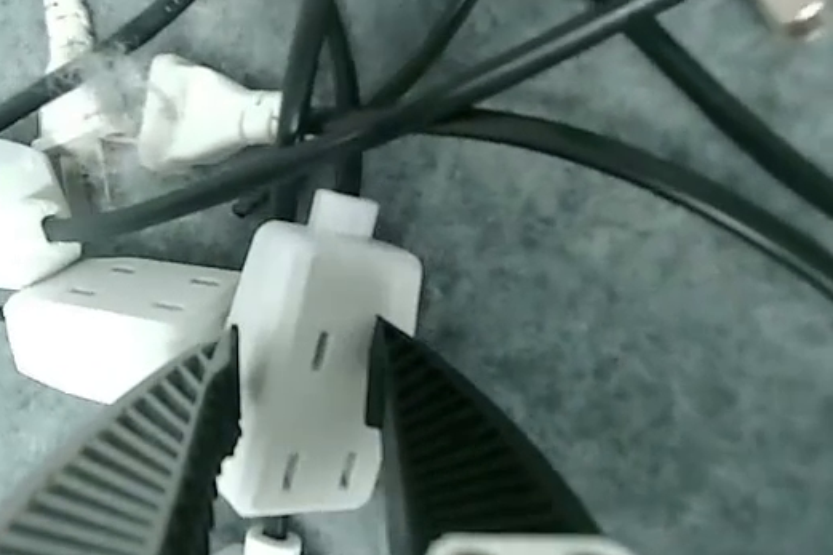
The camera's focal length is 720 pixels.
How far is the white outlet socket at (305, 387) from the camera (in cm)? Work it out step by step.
Physical size ≈ 5.5 cm
Edge pixels: (274, 515), (353, 198)
Size in the image = √((353 - 274)² + (515 - 198)²) = 327 px
Depth = focal length · physical size / size in the image = 720 · 5.5 / 327 = 12.1 cm
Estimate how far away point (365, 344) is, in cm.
12.7
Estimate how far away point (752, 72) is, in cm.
10.9
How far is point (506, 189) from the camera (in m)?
0.127
